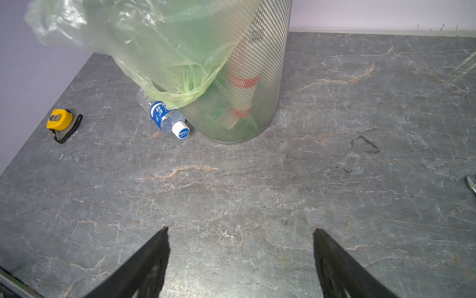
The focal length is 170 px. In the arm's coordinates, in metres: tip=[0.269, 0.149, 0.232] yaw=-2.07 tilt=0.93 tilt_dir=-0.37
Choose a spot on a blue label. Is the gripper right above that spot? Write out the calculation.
Blue label: pixel (159, 109)
Going straight down, the gripper lands at: (264, 236)
Error right in the picture ≈ -0.207 m
Error up in the picture ≈ 0.225 m
Picture right, in the arm's axes = (cos(yaw), sin(yaw)) = (cos(-2.07), sin(-2.07)) = (-0.479, -0.878)
Picture up, in the arm's axes = (-sin(yaw), cos(yaw)) = (0.878, -0.479)
Move = error right · picture right + error up · picture up = -0.207 · (-0.479, -0.878) + 0.225 · (0.878, -0.479) = (0.297, 0.074) m
Goal = tip + move = (0.269, 0.149) + (0.297, 0.074) = (0.566, 0.223) m
Length of the move = √(0.297² + 0.074²) = 0.306 m
Lined up (within 0.02 m)? 0.306 ≥ 0.02, so no
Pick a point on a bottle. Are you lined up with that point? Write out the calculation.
Bottle: pixel (169, 119)
Going straight down, the gripper lands at: (264, 236)
Error right in the picture ≈ -0.188 m
Error up in the picture ≈ 0.207 m
Picture right, in the arm's axes = (cos(yaw), sin(yaw)) = (cos(-2.07), sin(-2.07)) = (-0.479, -0.878)
Picture up, in the arm's axes = (-sin(yaw), cos(yaw)) = (0.878, -0.479)
Move = error right · picture right + error up · picture up = -0.188 · (-0.479, -0.878) + 0.207 · (0.878, -0.479) = (0.272, 0.066) m
Goal = tip + move = (0.269, 0.149) + (0.272, 0.066) = (0.541, 0.215) m
Length of the move = √(0.272² + 0.066²) = 0.280 m
Lined up (within 0.02 m)? 0.280 ≥ 0.02, so no
